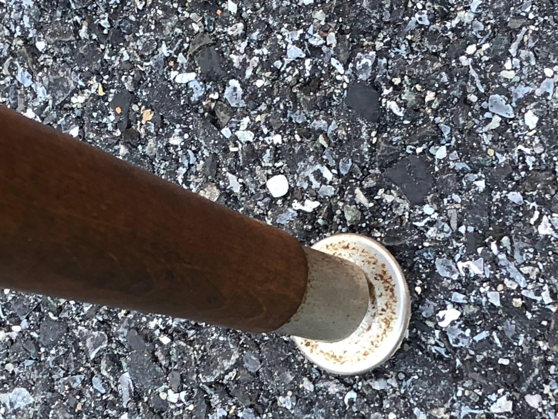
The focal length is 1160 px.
open gripper how much for the white plastic foot glide near (378, 313)? Report lengths in inches.
Around 1.4 inches.
depth from camera for the white plastic foot glide near (378, 313)
Report lengths in inches.
Around 12.5 inches.
